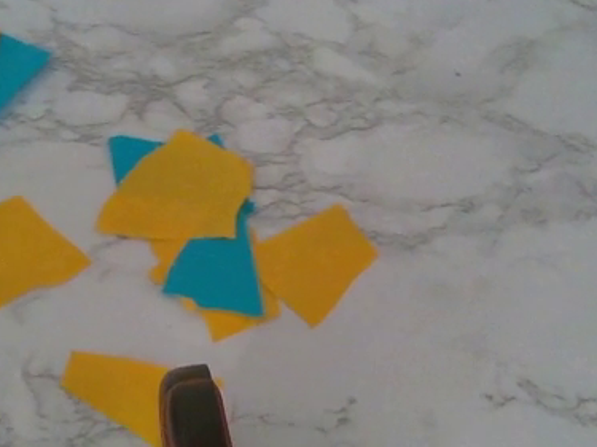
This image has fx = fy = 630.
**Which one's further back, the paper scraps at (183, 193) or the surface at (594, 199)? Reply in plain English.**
Looks like the surface at (594, 199).

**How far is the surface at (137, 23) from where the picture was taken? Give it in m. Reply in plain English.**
Maybe 0.368 meters.

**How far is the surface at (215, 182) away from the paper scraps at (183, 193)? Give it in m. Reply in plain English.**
Straight line: 0.018 meters.

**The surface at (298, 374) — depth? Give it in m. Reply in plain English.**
Maybe 0.283 meters.

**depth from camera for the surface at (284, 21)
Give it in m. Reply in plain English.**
About 0.392 meters from the camera.

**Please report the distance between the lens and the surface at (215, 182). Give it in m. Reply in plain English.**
I'd estimate 0.321 meters.

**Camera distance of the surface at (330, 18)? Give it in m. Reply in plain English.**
I'd say 0.402 meters.

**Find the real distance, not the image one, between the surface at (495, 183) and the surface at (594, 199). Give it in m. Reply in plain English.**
I'd say 0.058 meters.

